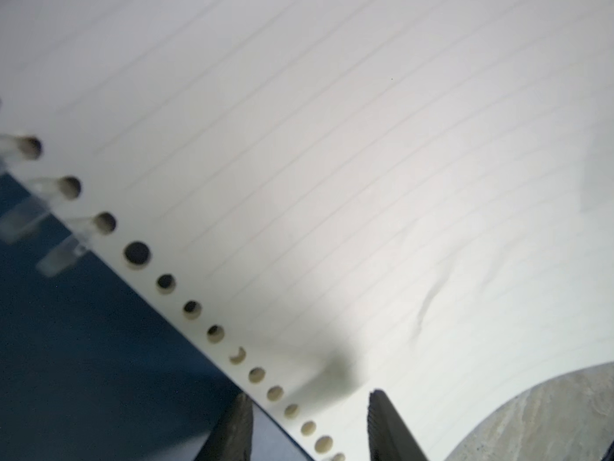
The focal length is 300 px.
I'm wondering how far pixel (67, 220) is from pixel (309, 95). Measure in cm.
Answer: I'd say 6.5 cm.
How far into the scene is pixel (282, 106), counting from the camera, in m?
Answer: It's 0.073 m away.
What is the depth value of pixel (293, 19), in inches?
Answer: Roughly 2.7 in from the viewpoint.
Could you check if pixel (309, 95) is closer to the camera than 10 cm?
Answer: yep
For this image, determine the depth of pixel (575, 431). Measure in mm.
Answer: Around 211 mm.
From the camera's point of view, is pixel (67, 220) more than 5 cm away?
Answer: yep
